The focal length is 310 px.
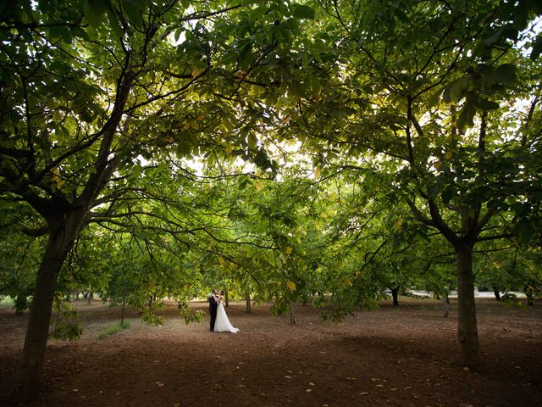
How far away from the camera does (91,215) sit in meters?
6.50

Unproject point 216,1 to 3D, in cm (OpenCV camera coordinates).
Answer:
(-74, -275, 420)

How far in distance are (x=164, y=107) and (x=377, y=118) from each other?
2648 millimetres

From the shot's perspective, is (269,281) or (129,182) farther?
(129,182)

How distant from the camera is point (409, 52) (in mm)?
4227

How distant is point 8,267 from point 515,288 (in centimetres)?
1430

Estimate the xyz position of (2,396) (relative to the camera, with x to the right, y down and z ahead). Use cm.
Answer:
(-465, 334, 534)

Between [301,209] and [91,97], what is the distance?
5.61 meters

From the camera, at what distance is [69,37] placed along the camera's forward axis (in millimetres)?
2531

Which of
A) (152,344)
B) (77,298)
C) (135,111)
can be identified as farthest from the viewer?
(77,298)

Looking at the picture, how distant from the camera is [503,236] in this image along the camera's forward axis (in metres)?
6.40

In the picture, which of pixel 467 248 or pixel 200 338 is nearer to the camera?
pixel 467 248

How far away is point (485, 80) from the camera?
1.70 m

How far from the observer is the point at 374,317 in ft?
59.6

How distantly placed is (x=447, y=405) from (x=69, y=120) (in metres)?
7.45

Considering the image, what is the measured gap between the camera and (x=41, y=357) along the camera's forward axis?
541 cm

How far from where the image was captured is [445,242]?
8391 mm

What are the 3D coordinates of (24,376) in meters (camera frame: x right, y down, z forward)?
(-4.18, 2.94, 5.22)

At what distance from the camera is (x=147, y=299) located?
27.1 feet

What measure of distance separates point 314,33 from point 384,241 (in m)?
4.50

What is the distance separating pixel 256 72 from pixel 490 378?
7757 mm

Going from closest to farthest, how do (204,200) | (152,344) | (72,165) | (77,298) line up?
1. (72,165)
2. (204,200)
3. (152,344)
4. (77,298)
